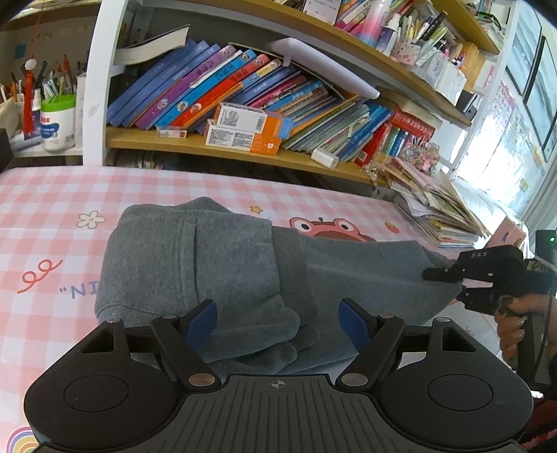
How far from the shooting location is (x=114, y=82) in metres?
0.350

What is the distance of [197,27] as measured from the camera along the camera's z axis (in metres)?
0.364

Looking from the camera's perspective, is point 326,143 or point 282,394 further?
point 326,143

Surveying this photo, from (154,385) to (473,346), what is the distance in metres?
0.098

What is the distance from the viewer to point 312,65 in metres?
0.390

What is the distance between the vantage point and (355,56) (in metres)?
0.469

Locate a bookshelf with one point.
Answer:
(226, 153)

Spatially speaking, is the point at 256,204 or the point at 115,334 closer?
the point at 115,334

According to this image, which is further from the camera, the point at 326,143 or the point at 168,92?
the point at 326,143

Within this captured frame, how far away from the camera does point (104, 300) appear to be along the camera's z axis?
0.138 m

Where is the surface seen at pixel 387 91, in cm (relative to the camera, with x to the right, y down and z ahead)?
(30.1, -41.5, 59.0)

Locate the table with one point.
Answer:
(52, 208)

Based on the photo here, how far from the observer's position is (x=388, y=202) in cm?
62.1

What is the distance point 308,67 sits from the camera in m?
0.421

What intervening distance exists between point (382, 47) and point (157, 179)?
0.496 metres

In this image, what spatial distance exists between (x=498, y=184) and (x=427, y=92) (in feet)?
5.282

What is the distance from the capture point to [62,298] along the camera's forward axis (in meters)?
0.171

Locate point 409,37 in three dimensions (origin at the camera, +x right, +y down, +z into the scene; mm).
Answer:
(286, -448, 386)

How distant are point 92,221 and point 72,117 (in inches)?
10.28
